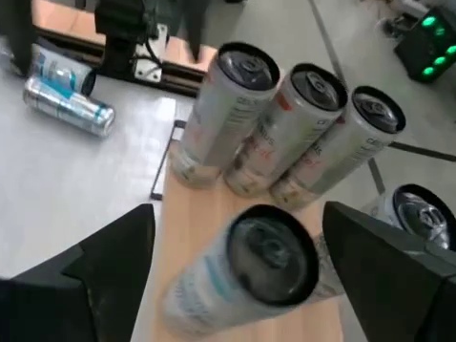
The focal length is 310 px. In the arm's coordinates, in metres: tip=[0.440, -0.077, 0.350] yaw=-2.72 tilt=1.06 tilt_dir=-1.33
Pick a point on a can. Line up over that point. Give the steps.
Can: pixel (301, 112)
Where the gripper would land: below the picture
Gap right in the picture ≈ 0.086 m
Gap up in the picture ≈ 0.138 m
Picture right, in the arm's axes = (cos(yaw), sin(yaw)) = (cos(-2.72), sin(-2.72)) = (-0.912, -0.409)
Picture up, in the arm's axes = (-sin(yaw), cos(yaw)) = (0.409, -0.912)
Move = gap right · picture right + gap up · picture up = 0.086 · (-0.912, -0.409) + 0.138 · (0.409, -0.912) = (-0.022, -0.161) m
Goal = tip + move = (0.440, -0.077) + (-0.022, -0.161) = (0.418, -0.238) m
Length of the move = √((-0.022)² + (-0.161)²) = 0.162 m
Already lined up (within 0.02 m)? 0.162 ≥ 0.02, so no
